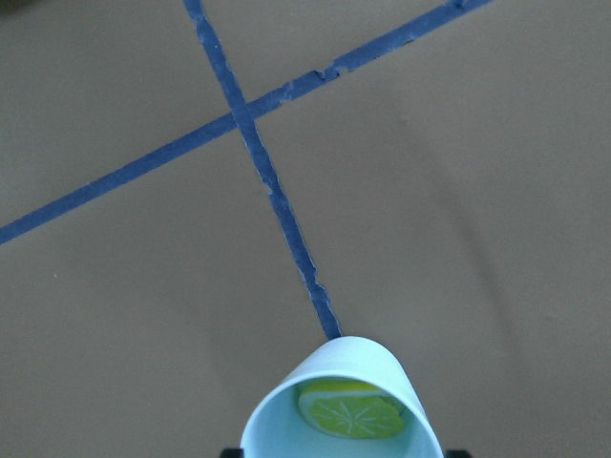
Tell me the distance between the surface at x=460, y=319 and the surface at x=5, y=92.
30.4 centimeters
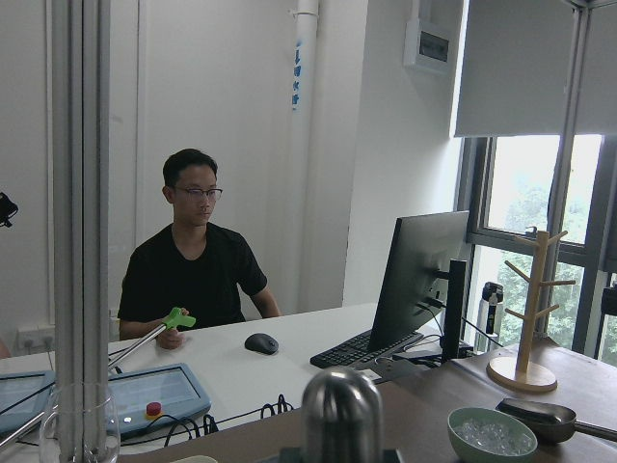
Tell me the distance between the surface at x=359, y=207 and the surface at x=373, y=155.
30.2 centimeters
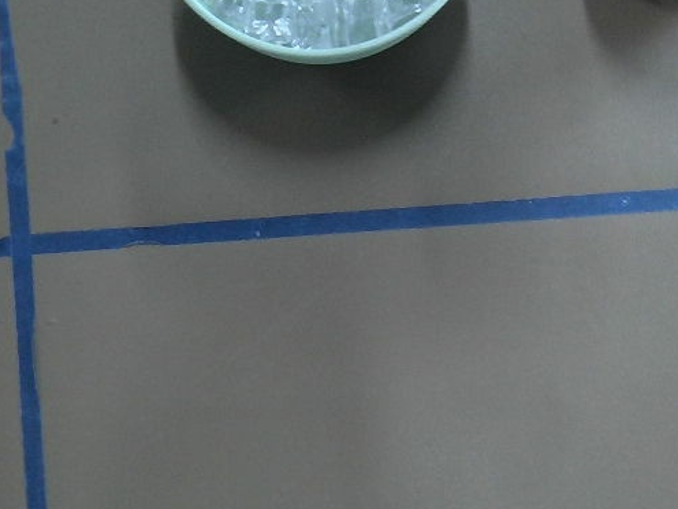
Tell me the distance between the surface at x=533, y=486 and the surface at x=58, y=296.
24.0 centimeters
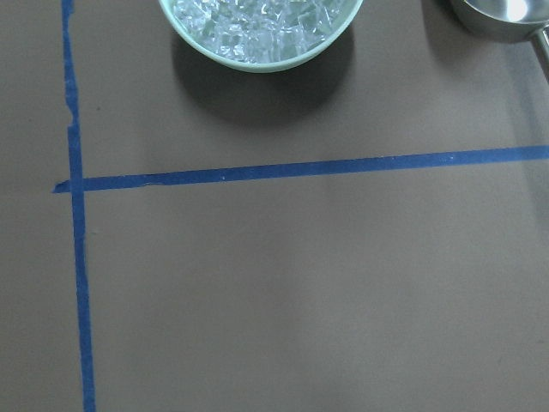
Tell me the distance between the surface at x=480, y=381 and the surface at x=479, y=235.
10.7 centimeters
